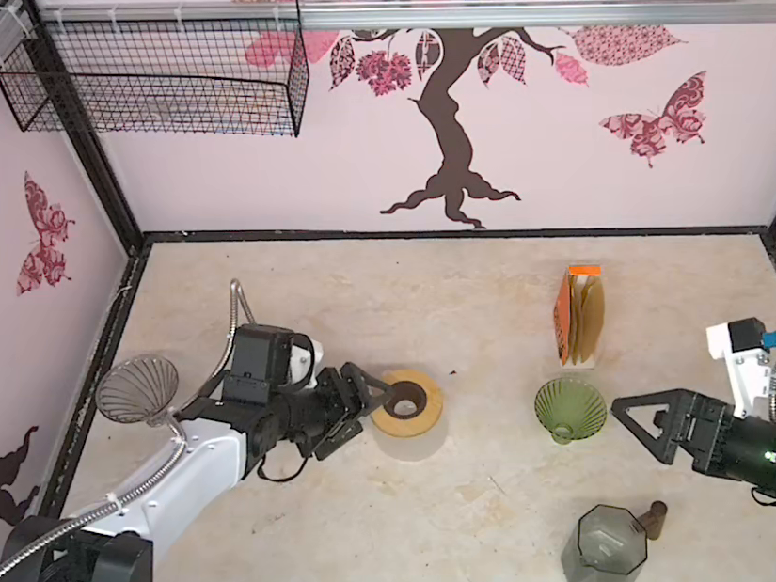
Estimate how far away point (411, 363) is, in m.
1.06
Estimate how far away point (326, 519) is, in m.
0.91
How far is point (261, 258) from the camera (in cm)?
120.5
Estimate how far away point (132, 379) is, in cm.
96.7
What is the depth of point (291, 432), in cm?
76.1
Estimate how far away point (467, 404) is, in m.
1.01
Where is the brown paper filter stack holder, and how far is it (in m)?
(578, 309), 1.032 m
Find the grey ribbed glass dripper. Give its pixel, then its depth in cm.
(133, 391), 96.8 cm
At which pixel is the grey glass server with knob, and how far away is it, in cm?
(607, 553), 91.7 cm
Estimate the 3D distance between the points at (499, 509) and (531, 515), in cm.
4.3
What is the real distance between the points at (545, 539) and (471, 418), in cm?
19.6
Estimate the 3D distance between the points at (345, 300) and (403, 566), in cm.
44.6
